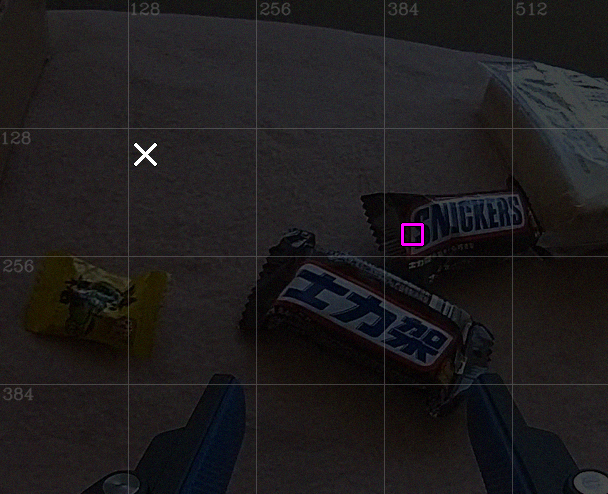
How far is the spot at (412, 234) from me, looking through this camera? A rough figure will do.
18 cm

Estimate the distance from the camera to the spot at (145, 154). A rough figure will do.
20 cm

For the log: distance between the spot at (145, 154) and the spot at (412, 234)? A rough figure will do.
11 cm

